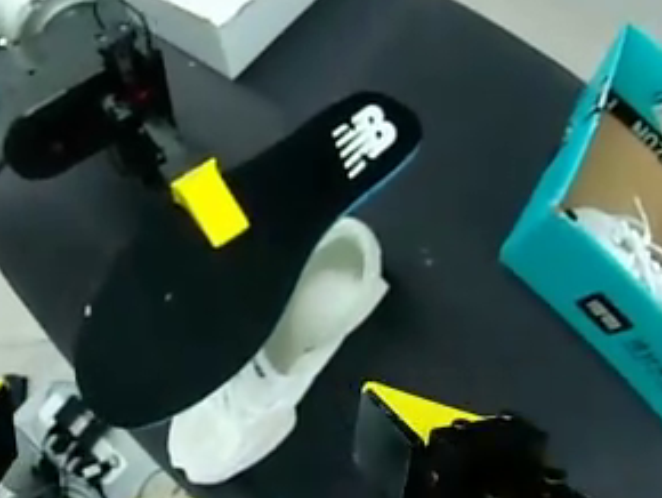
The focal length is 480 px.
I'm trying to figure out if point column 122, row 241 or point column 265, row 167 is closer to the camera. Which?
Point column 265, row 167.
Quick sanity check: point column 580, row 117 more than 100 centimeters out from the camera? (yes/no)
No.
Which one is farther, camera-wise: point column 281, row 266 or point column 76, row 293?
Point column 76, row 293.
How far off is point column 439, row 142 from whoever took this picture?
Approximately 56.8 centimeters.
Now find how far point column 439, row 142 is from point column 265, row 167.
Approximately 35.7 centimeters.
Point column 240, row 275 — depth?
Approximately 23.7 centimeters.
